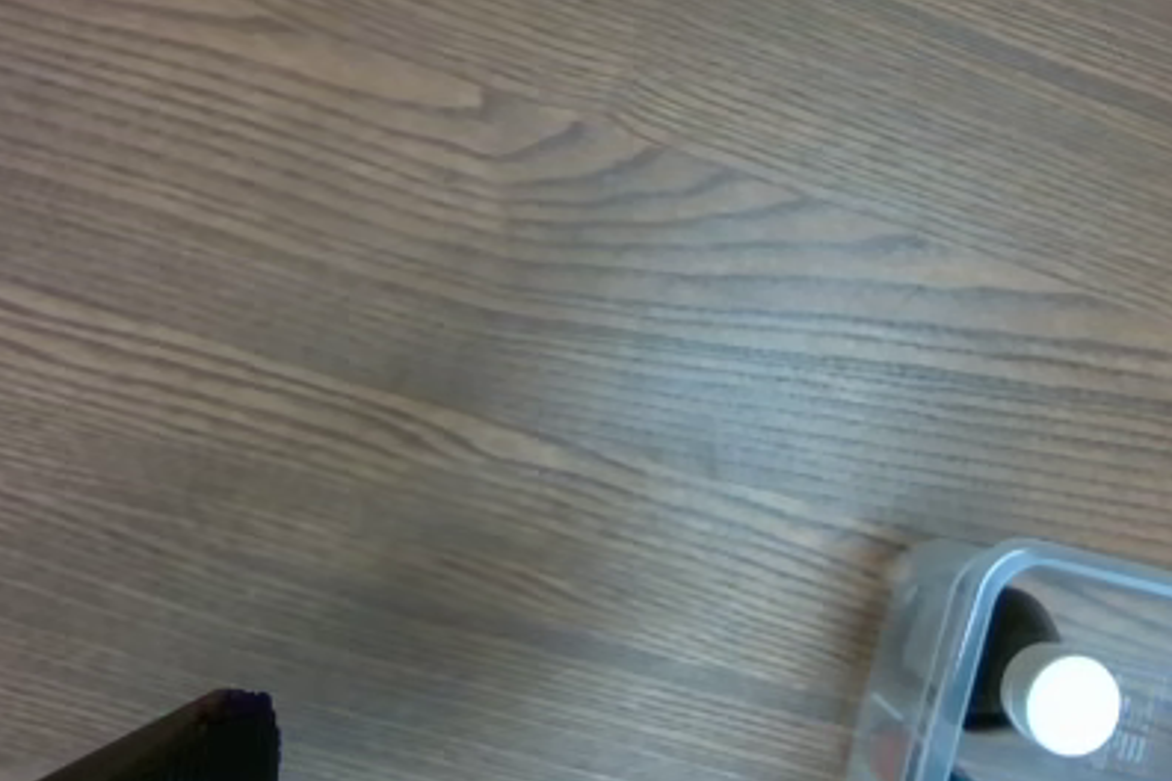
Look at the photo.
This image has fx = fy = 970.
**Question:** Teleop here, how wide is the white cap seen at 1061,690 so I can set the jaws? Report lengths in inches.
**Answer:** around 1.4 in

